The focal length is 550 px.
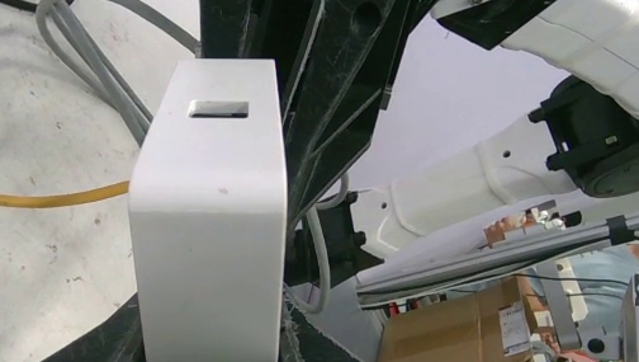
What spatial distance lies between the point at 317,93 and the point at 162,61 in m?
0.487

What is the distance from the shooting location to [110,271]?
16.50 inches

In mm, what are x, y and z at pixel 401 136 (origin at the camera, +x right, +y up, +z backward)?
(121, 66, -874)

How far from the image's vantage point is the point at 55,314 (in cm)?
35.3

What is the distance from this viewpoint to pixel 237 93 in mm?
106

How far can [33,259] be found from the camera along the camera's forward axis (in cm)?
35.2

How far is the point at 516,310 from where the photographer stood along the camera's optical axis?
888mm

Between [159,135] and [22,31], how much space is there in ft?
1.337

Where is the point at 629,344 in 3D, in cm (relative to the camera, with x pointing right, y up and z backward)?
(38.1, -20.5, -72.3)

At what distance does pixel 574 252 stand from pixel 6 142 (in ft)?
2.630

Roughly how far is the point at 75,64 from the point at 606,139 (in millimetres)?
433

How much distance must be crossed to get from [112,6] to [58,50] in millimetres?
121

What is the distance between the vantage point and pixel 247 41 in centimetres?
16.9

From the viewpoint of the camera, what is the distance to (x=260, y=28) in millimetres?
169

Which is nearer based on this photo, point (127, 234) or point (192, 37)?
point (127, 234)

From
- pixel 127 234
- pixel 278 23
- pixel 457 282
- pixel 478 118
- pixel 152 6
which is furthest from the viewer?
pixel 457 282

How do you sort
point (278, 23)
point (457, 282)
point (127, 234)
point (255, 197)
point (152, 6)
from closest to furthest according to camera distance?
point (255, 197) → point (278, 23) → point (127, 234) → point (152, 6) → point (457, 282)

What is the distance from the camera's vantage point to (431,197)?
531 millimetres

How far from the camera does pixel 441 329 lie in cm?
93.7

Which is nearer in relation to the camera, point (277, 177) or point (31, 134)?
point (277, 177)

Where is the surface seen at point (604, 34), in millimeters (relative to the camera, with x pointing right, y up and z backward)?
(159, 81, -343)

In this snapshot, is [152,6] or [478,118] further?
[478,118]

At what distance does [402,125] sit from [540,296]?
0.364m
